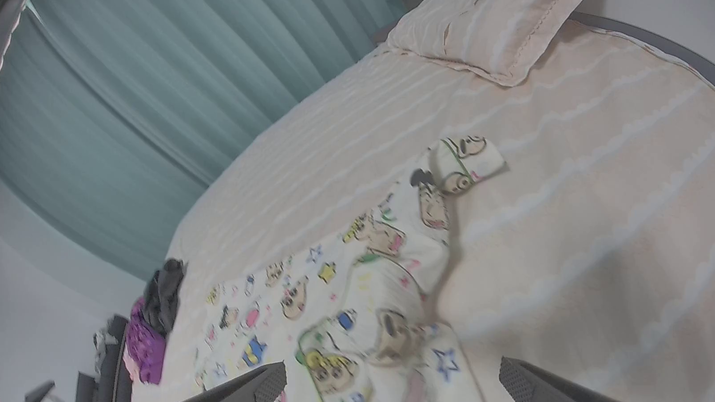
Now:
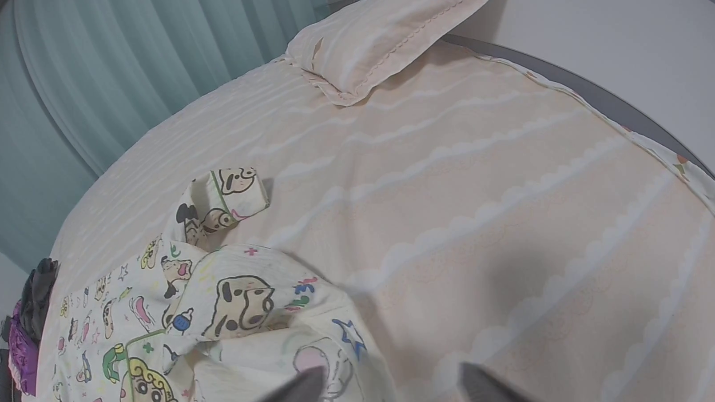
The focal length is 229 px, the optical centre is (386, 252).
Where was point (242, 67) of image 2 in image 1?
[333, 69]
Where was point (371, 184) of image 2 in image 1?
[589, 156]
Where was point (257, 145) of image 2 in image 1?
[438, 126]
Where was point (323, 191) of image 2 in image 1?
[550, 162]
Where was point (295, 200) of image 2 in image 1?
[526, 171]
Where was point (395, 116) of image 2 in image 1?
[567, 95]
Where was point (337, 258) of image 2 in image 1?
[595, 216]
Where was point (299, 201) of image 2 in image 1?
[530, 171]
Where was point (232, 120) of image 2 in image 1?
[376, 109]
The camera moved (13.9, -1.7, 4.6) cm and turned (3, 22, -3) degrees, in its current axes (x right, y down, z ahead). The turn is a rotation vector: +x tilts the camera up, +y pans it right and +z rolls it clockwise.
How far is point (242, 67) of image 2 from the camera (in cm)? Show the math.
Match in image 1: (333, 69)
Lens distortion: too large to triangulate
Depth ≈ 90.2 cm
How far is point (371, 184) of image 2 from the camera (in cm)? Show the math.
Match in image 1: (589, 156)
Lens distortion: too large to triangulate
Depth ≈ 19.3 cm
